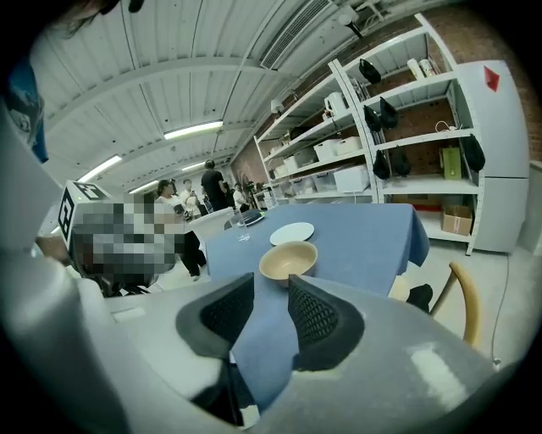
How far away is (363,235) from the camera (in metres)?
0.277

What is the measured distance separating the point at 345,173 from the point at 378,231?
114.0 centimetres

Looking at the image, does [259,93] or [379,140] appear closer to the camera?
[379,140]

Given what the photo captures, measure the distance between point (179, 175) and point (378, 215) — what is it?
18.402ft

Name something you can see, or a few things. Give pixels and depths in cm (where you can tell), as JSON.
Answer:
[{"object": "white plate", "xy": [293, 233], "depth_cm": 42.9}, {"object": "tan bowl", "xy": [287, 260], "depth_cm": 27.8}, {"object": "wooden chair", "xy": [468, 300]}]

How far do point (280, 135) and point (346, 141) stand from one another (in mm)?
1678

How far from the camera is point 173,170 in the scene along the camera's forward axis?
12.522ft

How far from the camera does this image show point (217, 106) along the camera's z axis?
2.039 m

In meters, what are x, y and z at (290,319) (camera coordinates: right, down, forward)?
(0.028, 0.159, 0.153)

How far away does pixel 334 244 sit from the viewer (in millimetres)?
294

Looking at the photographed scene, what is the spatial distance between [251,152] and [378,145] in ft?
12.125

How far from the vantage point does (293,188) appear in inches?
81.12

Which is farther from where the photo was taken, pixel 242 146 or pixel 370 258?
pixel 242 146

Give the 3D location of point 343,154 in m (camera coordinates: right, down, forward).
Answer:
(0.761, -0.600, 1.183)

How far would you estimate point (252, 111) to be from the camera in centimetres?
271.6

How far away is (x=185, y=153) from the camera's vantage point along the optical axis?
3461 mm

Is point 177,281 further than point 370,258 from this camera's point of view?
Yes

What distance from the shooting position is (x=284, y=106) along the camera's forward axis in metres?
2.181
